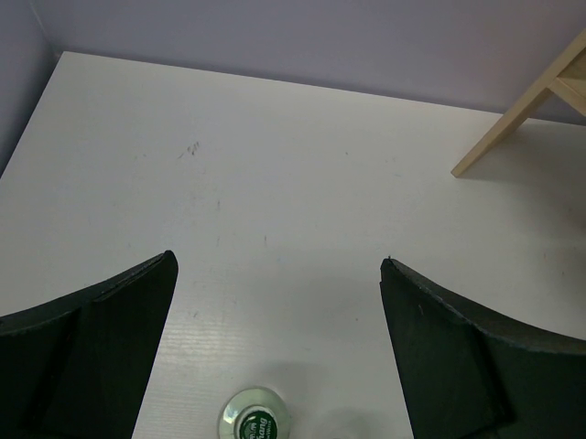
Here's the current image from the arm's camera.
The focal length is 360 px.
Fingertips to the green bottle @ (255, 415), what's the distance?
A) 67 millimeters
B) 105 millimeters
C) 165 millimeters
C)

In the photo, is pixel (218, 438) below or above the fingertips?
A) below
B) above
A)

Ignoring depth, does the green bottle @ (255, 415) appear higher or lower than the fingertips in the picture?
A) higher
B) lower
B)

